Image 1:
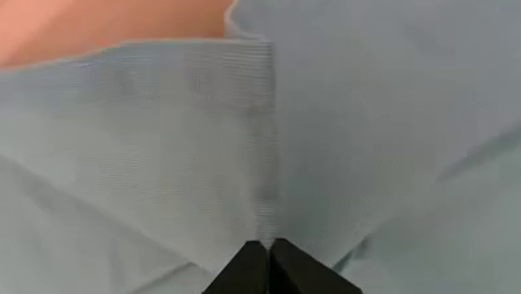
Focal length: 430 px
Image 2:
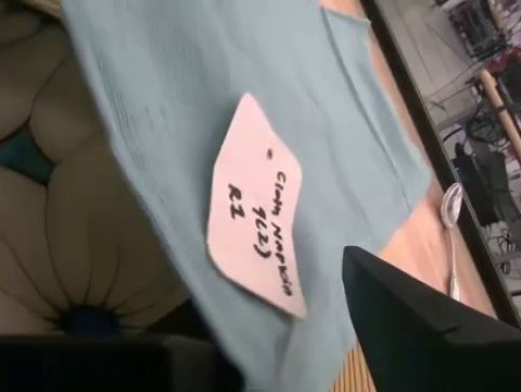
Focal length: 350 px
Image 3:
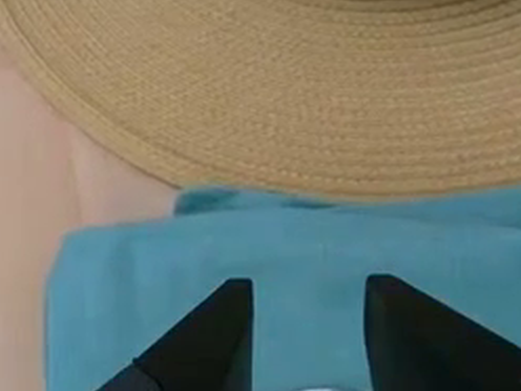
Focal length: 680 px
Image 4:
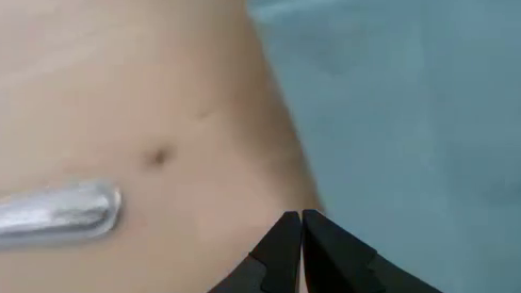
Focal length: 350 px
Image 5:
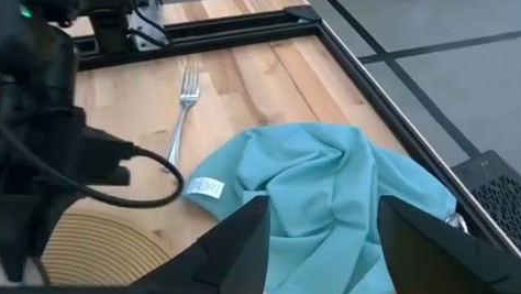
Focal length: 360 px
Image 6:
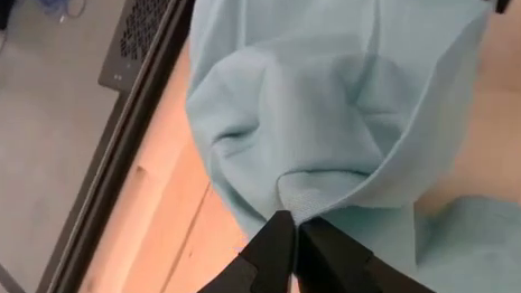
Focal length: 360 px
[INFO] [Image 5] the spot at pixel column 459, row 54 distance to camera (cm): 211.2
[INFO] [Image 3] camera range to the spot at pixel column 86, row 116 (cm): 25.2
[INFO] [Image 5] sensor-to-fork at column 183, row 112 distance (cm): 54.5
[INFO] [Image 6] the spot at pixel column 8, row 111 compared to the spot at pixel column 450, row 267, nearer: spot at pixel column 450, row 267
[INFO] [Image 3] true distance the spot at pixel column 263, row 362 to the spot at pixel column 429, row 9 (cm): 13.8
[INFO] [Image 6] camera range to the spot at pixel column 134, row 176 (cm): 37.8
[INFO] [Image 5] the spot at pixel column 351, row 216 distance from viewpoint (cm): 37.5
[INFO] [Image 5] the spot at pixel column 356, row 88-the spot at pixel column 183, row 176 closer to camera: spot at pixel column 183, row 176
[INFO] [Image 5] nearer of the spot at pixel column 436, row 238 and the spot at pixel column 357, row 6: spot at pixel column 436, row 238
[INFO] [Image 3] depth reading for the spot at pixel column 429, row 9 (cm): 24.6
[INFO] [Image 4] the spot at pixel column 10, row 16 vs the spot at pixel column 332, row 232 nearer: spot at pixel column 332, row 232
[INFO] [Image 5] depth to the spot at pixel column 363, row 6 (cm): 247.8
